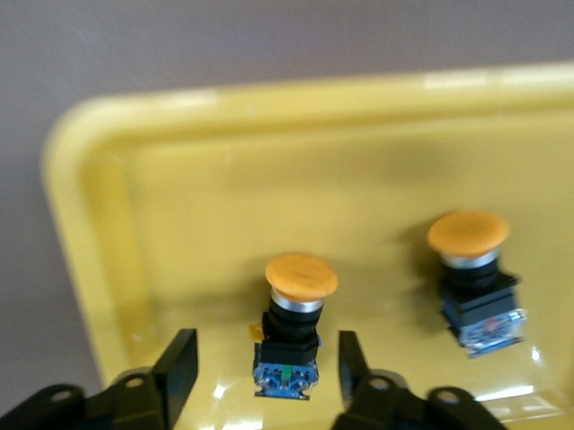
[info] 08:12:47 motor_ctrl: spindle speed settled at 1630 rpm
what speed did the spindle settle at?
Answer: 1630 rpm
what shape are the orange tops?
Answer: they're round and slightly domed, like mushroom caps.
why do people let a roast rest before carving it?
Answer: resting lets the juices settle back into the meat so fewer run out when you cut it.
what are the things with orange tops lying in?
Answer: a shiny yellow tray
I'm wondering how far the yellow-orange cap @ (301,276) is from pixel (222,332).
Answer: 6.6 cm.
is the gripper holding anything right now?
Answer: it doesn't seem to be, its black fingers are open with one of the orange-topped parts between them.
